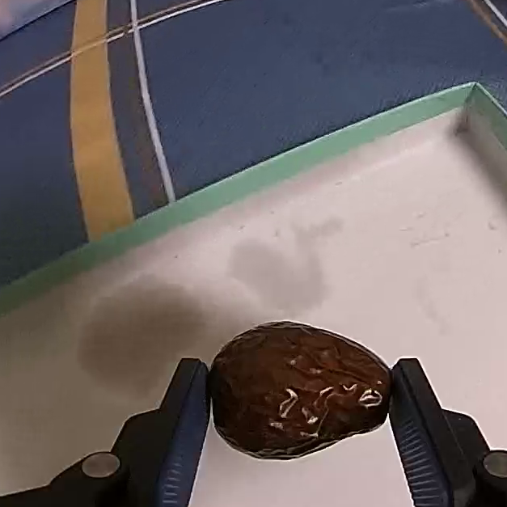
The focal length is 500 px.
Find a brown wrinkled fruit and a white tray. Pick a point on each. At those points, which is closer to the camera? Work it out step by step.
Brown wrinkled fruit: pixel (289, 387), depth ≈ 10.6 cm
White tray: pixel (420, 230), depth ≈ 19.9 cm
Depths: 10.6 < 19.9
Closer: brown wrinkled fruit
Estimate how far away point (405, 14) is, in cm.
24.9
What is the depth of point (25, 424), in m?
0.189
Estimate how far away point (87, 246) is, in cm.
18.8
